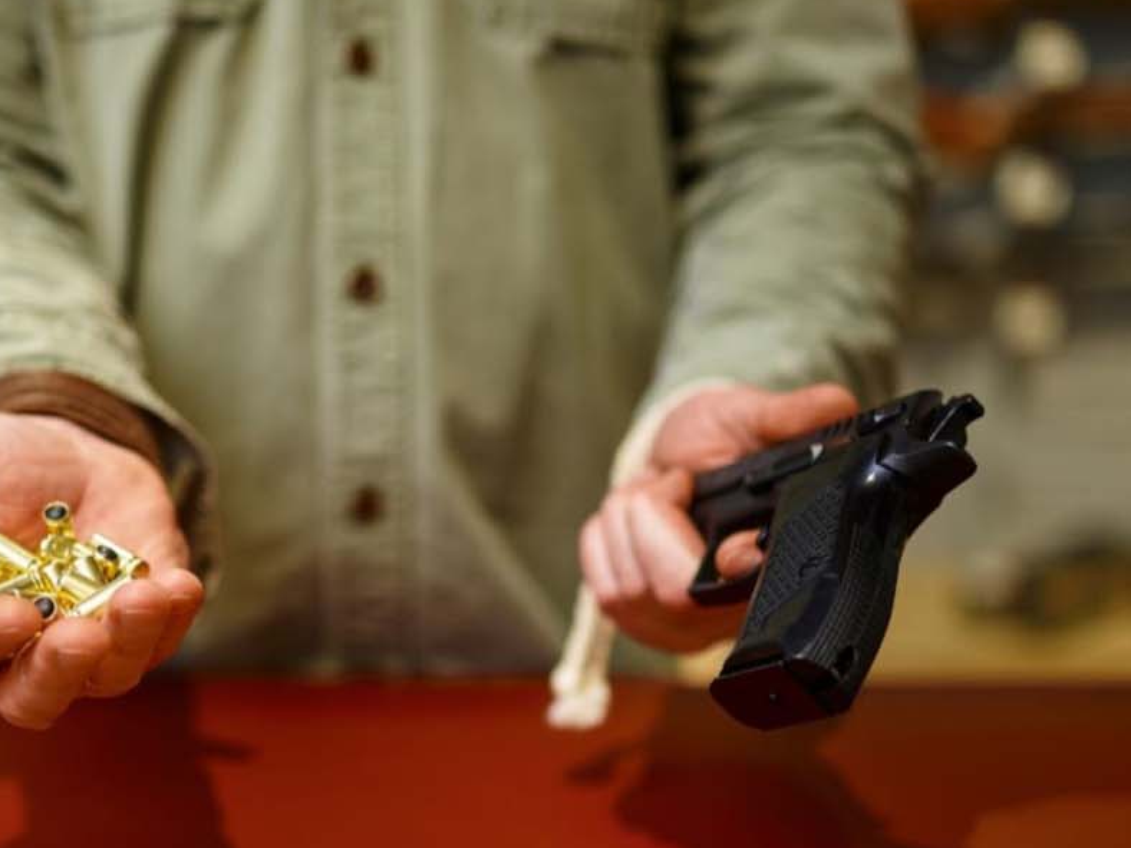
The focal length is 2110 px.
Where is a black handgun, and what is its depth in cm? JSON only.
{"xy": [824, 551], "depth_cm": 70.0}
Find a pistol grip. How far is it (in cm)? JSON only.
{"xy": [818, 606], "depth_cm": 67.7}
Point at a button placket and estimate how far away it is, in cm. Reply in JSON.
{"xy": [365, 291], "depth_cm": 106.9}
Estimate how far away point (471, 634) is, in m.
1.102
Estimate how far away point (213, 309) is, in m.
1.067
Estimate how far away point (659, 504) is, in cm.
83.5
